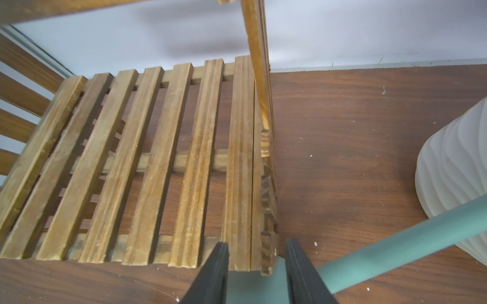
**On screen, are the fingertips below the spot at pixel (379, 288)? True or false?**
False.

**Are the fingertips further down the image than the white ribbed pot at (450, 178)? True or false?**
True.

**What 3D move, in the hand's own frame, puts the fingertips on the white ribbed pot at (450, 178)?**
22.5 cm right, 2.2 cm down and 9.8 cm forward.

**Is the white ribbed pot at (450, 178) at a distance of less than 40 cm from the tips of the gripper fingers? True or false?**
True.

